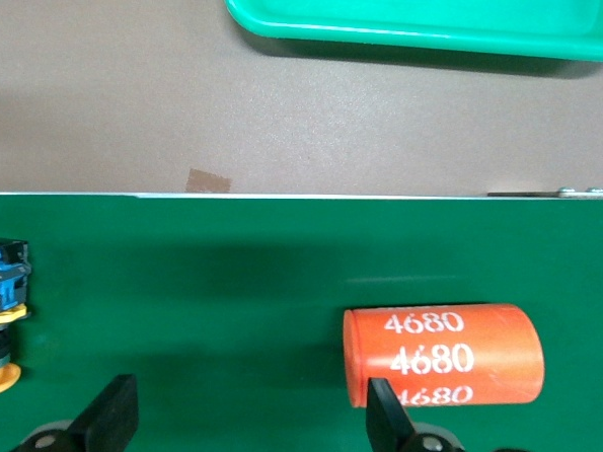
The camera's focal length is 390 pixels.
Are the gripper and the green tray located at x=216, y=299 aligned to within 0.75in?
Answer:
no
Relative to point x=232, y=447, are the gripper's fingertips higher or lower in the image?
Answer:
higher
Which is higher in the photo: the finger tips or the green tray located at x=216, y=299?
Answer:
the green tray located at x=216, y=299
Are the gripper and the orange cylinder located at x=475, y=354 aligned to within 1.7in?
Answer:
no
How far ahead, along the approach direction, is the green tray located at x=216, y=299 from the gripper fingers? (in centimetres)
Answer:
4.5
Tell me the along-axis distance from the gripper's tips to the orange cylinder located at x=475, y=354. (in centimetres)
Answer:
0.6
